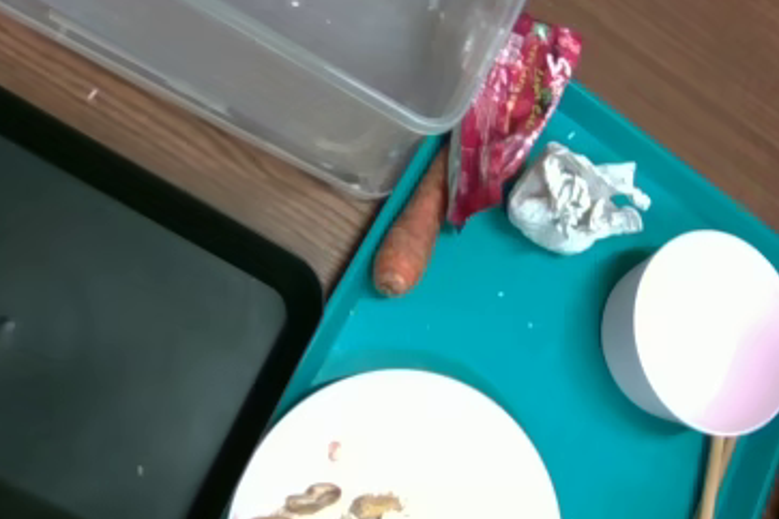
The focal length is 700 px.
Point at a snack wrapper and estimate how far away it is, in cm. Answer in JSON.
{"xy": [569, 215], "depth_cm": 38.8}
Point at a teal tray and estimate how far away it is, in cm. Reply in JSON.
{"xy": [492, 324], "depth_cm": 41.3}
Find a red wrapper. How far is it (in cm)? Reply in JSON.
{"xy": [503, 123], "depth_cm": 40.7}
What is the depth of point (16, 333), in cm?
34.3
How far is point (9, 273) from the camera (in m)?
0.345
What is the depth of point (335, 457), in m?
0.373
